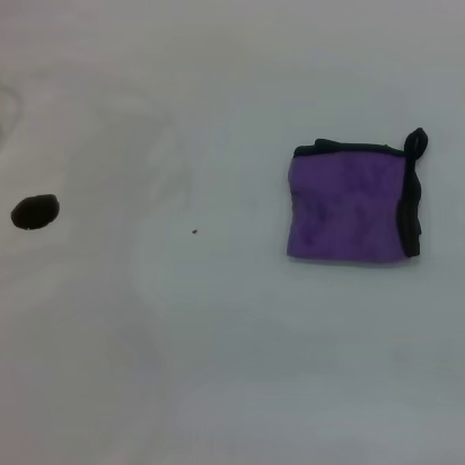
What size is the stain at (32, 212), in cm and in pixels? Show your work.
True size ~ 4.2 cm
Endpoints: (12, 216), (59, 208)
Size in the image = sqrt((59 - 12)**2 + (216 - 208)**2) = 48 px
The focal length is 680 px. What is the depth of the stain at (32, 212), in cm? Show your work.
Depth = focal length * true size / size in the image = 680 * 4.2 / 48 = 59.5 cm
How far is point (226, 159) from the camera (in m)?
0.64
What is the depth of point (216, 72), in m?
0.70
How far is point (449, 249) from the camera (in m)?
0.56
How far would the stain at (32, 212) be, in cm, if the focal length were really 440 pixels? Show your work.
Depth = focal length * true size / size in the image = 440 * 4.2 / 48 = 38.5 cm
